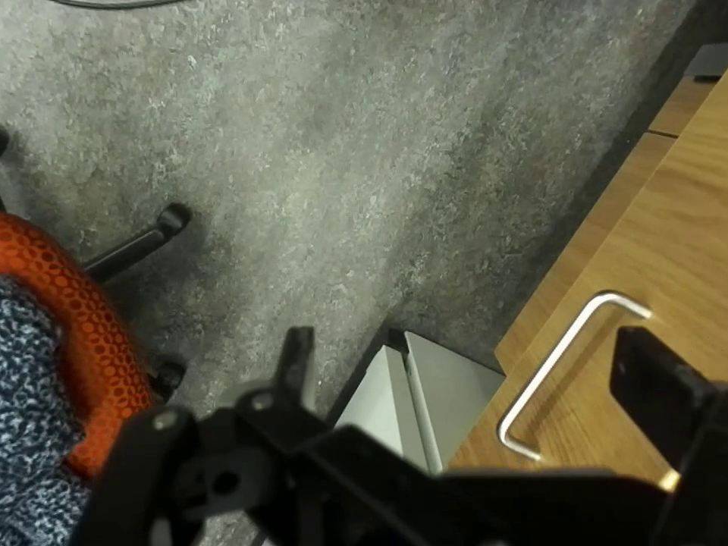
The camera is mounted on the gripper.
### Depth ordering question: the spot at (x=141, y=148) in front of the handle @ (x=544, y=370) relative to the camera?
No.

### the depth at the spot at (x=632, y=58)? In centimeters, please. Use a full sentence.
The spot at (x=632, y=58) has a depth from the camera of 98 cm.

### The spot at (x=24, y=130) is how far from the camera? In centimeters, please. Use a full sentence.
The camera is separated from the spot at (x=24, y=130) by 102 cm.

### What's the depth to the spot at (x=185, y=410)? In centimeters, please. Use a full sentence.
Looking through the camera, the spot at (x=185, y=410) is about 11 cm away.

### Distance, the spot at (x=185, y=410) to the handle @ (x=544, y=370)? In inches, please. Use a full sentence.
Between the spot at (x=185, y=410) and the handle @ (x=544, y=370), the distance is 9 in.

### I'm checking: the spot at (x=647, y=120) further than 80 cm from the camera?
Yes.

